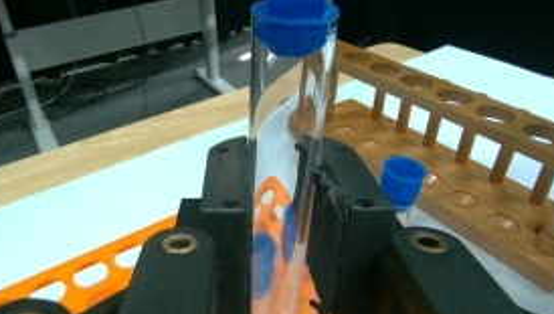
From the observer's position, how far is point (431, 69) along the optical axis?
1.776 ft

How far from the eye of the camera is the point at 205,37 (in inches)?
72.38

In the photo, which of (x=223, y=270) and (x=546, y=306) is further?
(x=546, y=306)

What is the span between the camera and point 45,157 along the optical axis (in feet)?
1.406

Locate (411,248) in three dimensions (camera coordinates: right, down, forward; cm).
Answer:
(2.1, 1.5, 7.2)

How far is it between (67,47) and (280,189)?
5.635 feet

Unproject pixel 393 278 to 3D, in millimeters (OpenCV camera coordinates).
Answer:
(18, 19, 72)

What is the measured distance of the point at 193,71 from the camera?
2076 mm

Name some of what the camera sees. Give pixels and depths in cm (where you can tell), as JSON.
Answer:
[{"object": "clear test tube", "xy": [290, 191]}, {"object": "wooden rack", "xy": [478, 173], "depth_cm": 35.5}]

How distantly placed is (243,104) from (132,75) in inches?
66.30

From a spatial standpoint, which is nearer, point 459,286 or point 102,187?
point 459,286

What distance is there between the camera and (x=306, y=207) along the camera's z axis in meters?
0.082

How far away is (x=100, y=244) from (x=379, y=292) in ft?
0.888

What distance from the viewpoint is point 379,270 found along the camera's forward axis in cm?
7.8

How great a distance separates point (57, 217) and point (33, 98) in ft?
4.646

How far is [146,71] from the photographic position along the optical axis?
2072 millimetres

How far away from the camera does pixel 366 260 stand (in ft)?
0.255

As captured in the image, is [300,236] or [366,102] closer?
[300,236]
